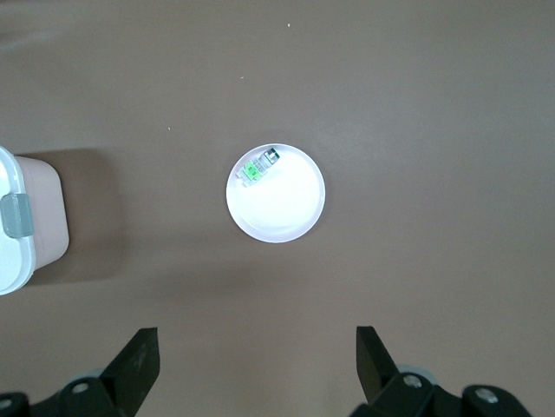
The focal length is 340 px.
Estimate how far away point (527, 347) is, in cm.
66.7
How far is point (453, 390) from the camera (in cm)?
67.7
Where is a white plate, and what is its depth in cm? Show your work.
Pixel: (278, 208)
Edges: (275, 143), (275, 242)
Size in pixels = 242 - 143 = 99 px
True size ≈ 18.7 cm
Depth = focal length · true size / size in pixels = 340 · 18.7 / 99 = 64.2 cm
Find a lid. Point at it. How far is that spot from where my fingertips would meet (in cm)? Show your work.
Where the fingertips would meet: at (257, 332), depth ≈ 16.4 cm
Lid: at (18, 260), depth ≈ 50.6 cm
Ahead = object depth - fingertip depth = 50.6 - 16.4 = 34.2 cm
Right of the fingertips ≈ -38.7 cm
Down from the fingertips ≈ 1.7 cm
Distance = √(ahead² + right² + down²) = √(34.2² + (-38.7)² + 1.7²) = 51.7 cm
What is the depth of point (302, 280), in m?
0.661
